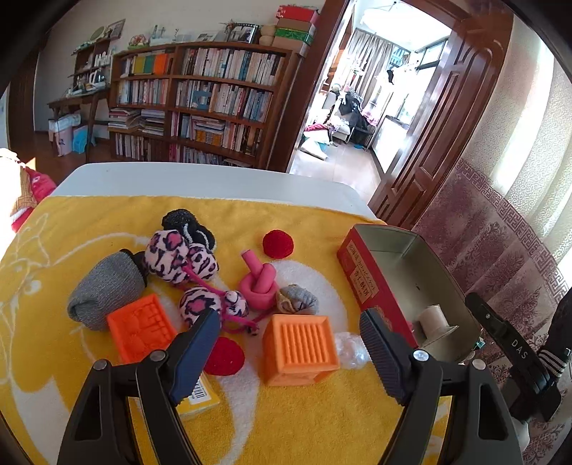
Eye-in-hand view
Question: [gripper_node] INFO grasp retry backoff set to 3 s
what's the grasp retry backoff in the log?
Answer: 3 s

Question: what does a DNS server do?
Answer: turns domain names into IP addresses

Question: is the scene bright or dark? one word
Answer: bright

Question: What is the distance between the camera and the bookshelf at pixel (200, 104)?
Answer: 118 centimetres.

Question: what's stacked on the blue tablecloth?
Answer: the cloth is yellow and white, not blue

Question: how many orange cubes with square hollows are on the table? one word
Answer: two

